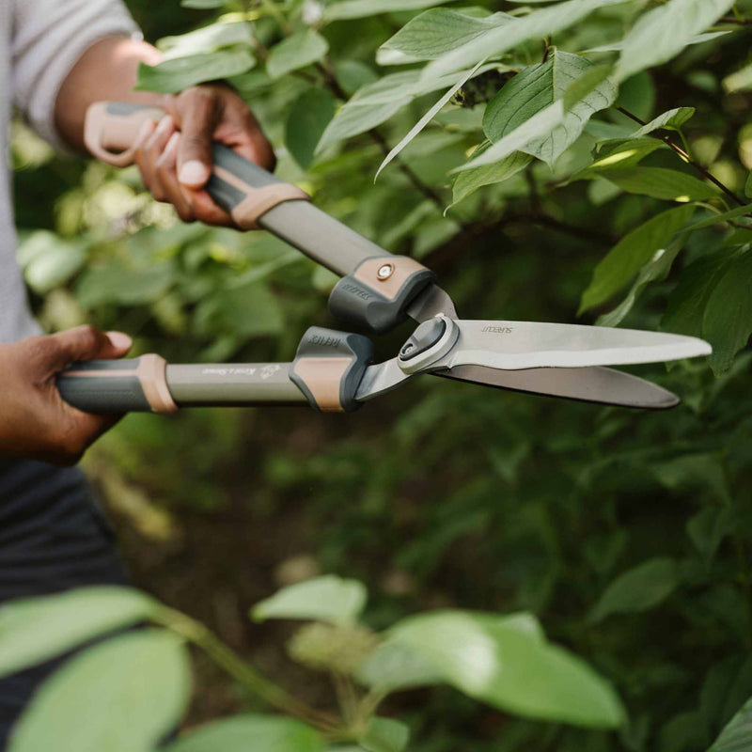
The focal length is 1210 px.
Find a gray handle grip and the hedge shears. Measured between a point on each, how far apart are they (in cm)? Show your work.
Gray handle grip: pixel (117, 385), depth ~ 114.1 cm
Hedge shears: pixel (368, 309), depth ~ 102.3 cm
Offset across the image ~ 24.6 cm
Depth offset = 114.1 - 102.3 = 11.8 cm
Distance = sqrt(offset across the image**2 + depth offset**2) = sqrt(24.6**2 + 11.8**2) = 27.3 cm
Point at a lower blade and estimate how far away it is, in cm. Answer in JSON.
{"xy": [572, 384], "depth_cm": 89.8}
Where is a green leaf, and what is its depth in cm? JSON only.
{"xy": [508, 665], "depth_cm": 58.2}
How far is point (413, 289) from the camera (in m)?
1.012
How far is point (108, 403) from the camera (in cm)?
114.8
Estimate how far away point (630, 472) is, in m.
1.267
